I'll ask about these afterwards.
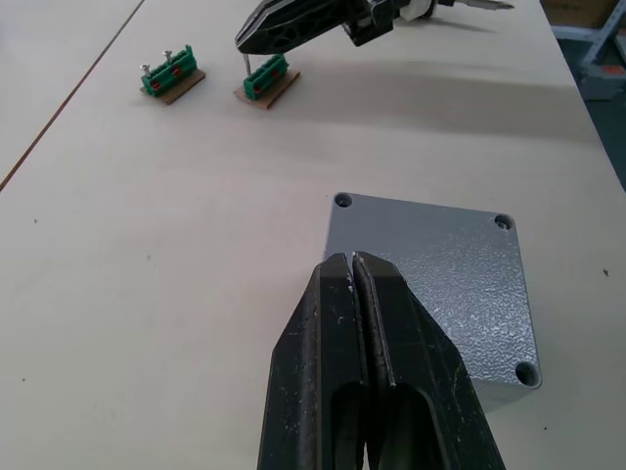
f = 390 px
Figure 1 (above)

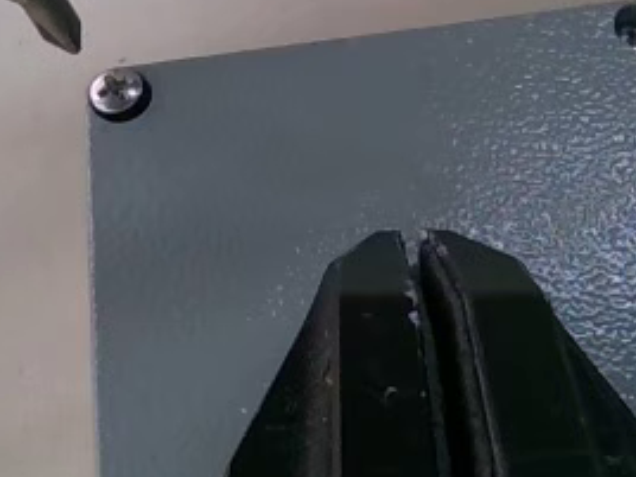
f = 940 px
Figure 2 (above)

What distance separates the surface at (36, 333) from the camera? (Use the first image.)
7.4 inches.
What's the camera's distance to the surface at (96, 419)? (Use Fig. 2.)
3.7 inches.
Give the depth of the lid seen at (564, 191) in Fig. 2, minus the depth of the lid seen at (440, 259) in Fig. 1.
-1.6 inches.
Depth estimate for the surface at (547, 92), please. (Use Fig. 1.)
11.9 inches.
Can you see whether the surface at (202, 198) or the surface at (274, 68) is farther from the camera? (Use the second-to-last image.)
The surface at (274, 68).
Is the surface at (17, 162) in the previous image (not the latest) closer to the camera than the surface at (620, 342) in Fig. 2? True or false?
False.
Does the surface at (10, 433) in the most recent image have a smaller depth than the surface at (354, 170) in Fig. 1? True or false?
True.
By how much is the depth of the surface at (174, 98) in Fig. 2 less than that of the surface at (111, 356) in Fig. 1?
2.8 inches.
